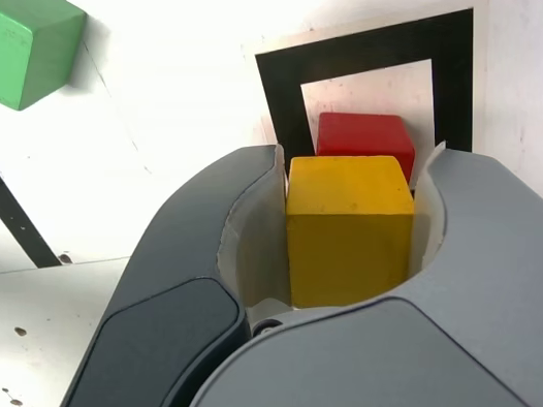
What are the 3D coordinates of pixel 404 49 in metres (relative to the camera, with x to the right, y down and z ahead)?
(0.061, -0.071, 0.179)

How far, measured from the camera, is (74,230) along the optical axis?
0.264 m

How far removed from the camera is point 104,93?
0.680 feet

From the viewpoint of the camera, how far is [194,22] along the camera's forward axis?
0.183 m

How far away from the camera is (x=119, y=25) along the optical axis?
187 mm

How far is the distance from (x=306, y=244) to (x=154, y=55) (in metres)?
0.130

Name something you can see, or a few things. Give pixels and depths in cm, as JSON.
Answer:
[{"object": "green cube", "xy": [11, 36], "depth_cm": 15.5}, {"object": "red cube", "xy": [365, 131], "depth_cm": 18.1}, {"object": "yellow cube", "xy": [350, 233], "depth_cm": 11.8}]

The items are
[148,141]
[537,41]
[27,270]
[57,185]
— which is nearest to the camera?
[537,41]

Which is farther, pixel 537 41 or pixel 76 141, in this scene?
pixel 76 141

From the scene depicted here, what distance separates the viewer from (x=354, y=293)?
0.127m

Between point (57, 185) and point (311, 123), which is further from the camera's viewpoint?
point (57, 185)

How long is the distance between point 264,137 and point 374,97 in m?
0.059

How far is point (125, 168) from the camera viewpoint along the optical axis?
0.232m

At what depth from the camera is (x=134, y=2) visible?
18.0 cm

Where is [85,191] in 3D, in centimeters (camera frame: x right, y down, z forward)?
(-11.2, -0.7, 24.5)

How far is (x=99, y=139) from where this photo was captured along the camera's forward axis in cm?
22.3

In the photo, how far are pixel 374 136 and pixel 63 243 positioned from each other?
214 mm

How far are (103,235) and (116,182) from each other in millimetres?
44
